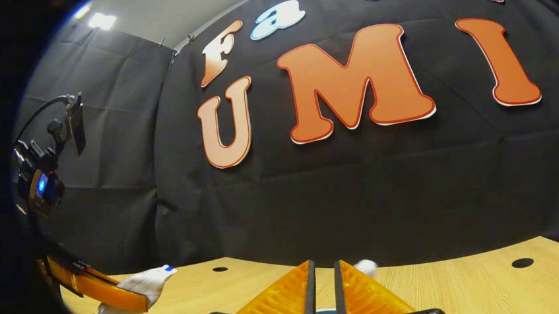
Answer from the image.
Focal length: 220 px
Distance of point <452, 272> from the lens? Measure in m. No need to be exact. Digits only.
0.27
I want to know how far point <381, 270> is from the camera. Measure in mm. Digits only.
409
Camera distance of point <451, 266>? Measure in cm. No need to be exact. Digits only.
30
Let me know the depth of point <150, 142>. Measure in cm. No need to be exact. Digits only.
87
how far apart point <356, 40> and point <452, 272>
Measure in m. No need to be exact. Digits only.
0.69
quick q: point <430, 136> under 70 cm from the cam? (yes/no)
yes
